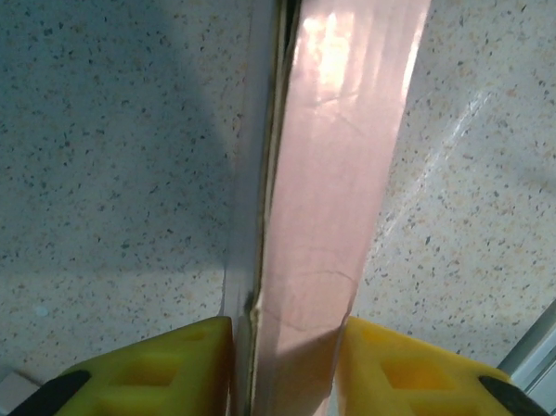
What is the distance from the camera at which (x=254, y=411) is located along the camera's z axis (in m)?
0.077

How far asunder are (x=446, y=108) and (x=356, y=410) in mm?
185

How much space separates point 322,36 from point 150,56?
0.531ft

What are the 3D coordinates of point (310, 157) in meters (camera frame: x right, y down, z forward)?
(0.006, -0.009, 0.065)

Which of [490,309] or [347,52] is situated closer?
[347,52]

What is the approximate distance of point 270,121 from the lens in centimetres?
6.2

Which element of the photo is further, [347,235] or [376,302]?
[376,302]

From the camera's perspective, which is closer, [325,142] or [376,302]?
[325,142]

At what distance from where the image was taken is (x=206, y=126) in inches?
7.96

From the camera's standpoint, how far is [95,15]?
0.186 m

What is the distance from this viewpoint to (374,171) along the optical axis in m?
0.071

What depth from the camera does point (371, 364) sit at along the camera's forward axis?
67 mm

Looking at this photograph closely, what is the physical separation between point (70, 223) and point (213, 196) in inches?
3.48

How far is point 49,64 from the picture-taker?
192 mm

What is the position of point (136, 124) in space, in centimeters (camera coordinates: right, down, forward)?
(-7.9, -4.7, 20.1)

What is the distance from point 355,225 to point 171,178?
15.8 centimetres

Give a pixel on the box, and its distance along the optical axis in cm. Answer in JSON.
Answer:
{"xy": [326, 167], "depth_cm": 6.7}

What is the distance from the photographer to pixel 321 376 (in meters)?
0.082
